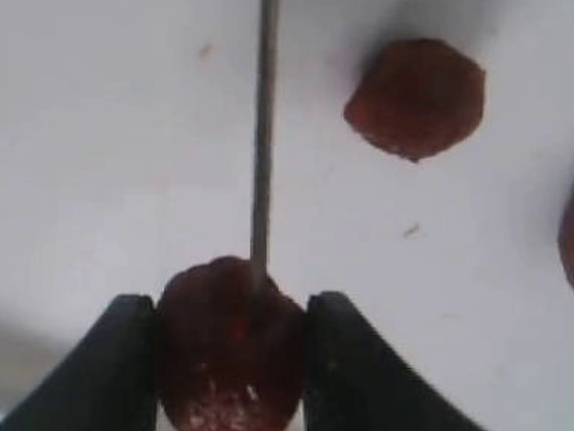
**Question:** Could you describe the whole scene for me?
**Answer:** A thin stick runs down from the top of the view to a dark red, lumpy piece held between two dark gripper fingers at the bottom. Another reddish-brown piece rests on a pale surface at the upper right, and part of one more shows at the right edge. A few small reddish specks are scattered on the surface, and the image is rather blurry.

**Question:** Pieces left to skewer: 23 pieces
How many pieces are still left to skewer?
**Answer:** There are 23 pieces left to skewer.

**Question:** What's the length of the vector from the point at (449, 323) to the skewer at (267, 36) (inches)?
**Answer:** From the point at (449, 323) to the skewer at (267, 36) it is 3.5 in.

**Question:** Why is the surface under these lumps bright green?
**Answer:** The surface isn't green; it's a pale whitish colour.

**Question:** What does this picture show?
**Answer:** It shows a close-up of dark red lumps over a pale surface, with a thin stick reaching one that sits between two dark gripper fingers.

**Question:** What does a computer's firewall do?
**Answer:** It monitors network traffic and blocks connections that its rules don't allow.

